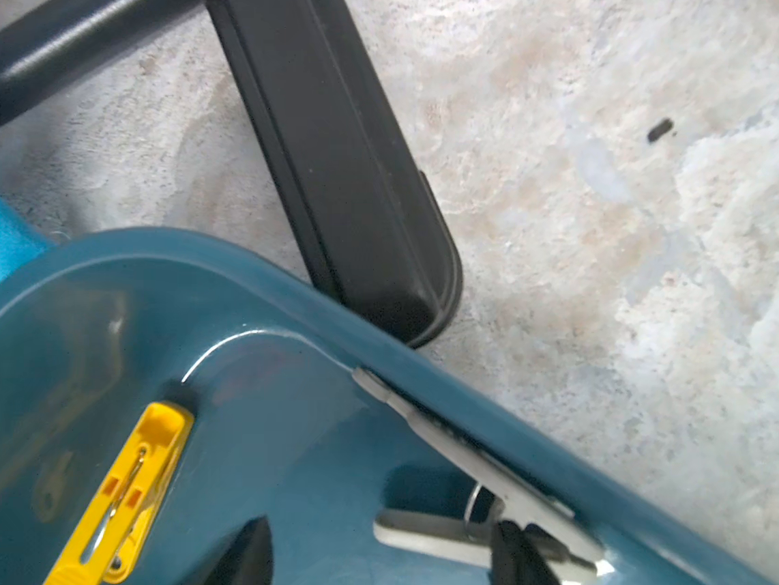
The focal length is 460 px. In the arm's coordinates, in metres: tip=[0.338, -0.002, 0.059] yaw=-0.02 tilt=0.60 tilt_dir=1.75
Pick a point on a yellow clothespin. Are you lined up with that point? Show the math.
Yellow clothespin: at (112, 515)
Spot straight below the gripper: (410, 486)
Offset right in the picture: about -0.083 m
Offset up in the picture: about -0.007 m
Picture right, in the arm's axes = (cos(yaw), sin(yaw)) = (cos(-0.02), sin(-0.02)) = (1.000, -0.020)
Picture up, in the arm's axes = (-sin(yaw), cos(yaw)) = (0.020, 1.000)
Move = offset right * picture right + offset up * picture up = -0.083 * (1.000, -0.020) + (-0.007) * (0.020, 1.000) = (-0.083, -0.005) m
Target = tip + move = (0.338, -0.002) + (-0.083, -0.005) = (0.255, -0.007) m
Length of the move = sqrt((-0.083)^2 + (-0.005)^2) = 0.083 m
Lined up (within 0.02 m)? 0.083 >= 0.02, so no
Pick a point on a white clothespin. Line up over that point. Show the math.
White clothespin: at (435, 538)
Spot straight below the gripper: (410, 486)
Offset right in the picture: about 0.008 m
Offset up in the picture: about -0.009 m
Picture right, in the arm's axes = (cos(yaw), sin(yaw)) = (cos(-0.02), sin(-0.02)) = (1.000, -0.020)
Picture up, in the arm's axes = (-sin(yaw), cos(yaw)) = (0.020, 1.000)
Move = offset right * picture right + offset up * picture up = 0.008 * (1.000, -0.020) + (-0.009) * (0.020, 1.000) = (0.008, -0.009) m
Target = tip + move = (0.338, -0.002) + (0.008, -0.009) = (0.346, -0.011) m
Length of the move = sqrt(0.008^2 + (-0.009)^2) = 0.012 m
Lined up to begin with (within 0.02 m)? 0.012 < 0.02, so yes
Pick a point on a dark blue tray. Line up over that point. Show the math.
Dark blue tray: at (258, 274)
Spot straight below the gripper: (410, 486)
Offset right in the picture: about -0.021 m
Offset up in the picture: about 0.051 m
Picture right, in the arm's axes = (cos(yaw), sin(yaw)) = (cos(-0.02), sin(-0.02)) = (1.000, -0.020)
Picture up, in the arm's axes = (-sin(yaw), cos(yaw)) = (0.020, 1.000)
Move = offset right * picture right + offset up * picture up = -0.021 * (1.000, -0.020) + 0.051 * (0.020, 1.000) = (-0.020, 0.051) m
Target = tip + move = (0.338, -0.002) + (-0.020, 0.051) = (0.318, 0.049) m
Length of the move = sqrt((-0.020)^2 + 0.051^2) = 0.055 m
Lined up to begin with (within 0.02 m)? 0.055 >= 0.02, so no
